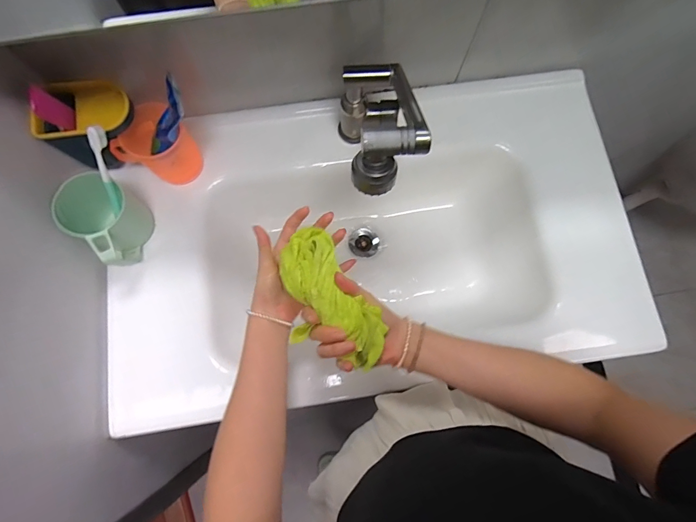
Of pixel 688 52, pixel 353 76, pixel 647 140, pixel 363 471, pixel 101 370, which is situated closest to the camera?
pixel 363 471

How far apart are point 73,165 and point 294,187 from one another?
1.061ft

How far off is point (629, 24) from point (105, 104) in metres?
1.307

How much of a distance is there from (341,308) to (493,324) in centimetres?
36.4

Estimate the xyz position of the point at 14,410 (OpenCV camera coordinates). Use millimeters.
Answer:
(-370, 166, 409)

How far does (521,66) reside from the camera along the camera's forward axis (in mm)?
794

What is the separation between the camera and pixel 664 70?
1.021 meters

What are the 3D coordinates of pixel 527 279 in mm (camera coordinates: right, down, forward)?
(287, 29, 591)

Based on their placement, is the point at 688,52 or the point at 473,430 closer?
the point at 473,430

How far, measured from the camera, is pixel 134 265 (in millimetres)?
554

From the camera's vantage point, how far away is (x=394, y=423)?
1.422 feet

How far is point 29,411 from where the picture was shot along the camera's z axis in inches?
16.72

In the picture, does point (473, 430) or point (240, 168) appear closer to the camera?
point (473, 430)

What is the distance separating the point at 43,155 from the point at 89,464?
1.326 feet

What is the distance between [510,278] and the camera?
1.994 ft

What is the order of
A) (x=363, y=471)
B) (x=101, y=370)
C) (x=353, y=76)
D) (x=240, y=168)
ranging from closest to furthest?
(x=363, y=471), (x=353, y=76), (x=101, y=370), (x=240, y=168)

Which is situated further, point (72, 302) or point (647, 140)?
point (647, 140)

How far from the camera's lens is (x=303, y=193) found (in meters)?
0.675

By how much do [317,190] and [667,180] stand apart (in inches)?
47.98

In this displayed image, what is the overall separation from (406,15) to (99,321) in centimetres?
62.7

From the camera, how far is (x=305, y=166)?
2.157 ft

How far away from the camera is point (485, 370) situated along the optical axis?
391 millimetres

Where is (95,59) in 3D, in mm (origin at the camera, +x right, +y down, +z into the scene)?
(-352, -280, 514)
